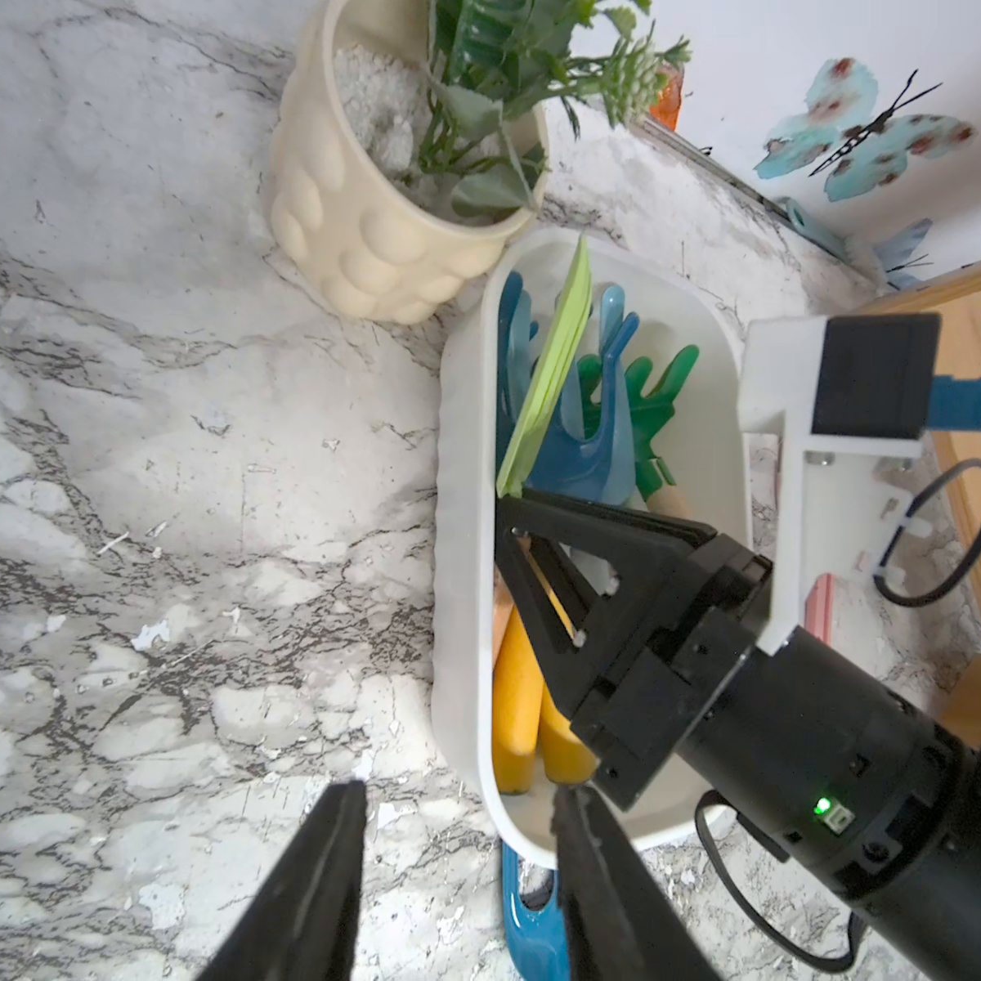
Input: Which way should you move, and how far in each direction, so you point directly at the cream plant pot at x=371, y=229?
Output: Shift it 3.0 cm to the left and 8.0 cm up.
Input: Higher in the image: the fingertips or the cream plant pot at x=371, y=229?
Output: In the image, the cream plant pot at x=371, y=229 appears higher than the fingertips.
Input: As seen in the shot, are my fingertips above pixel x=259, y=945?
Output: Yes.
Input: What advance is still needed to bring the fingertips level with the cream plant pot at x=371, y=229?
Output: 14.6 cm ahead.
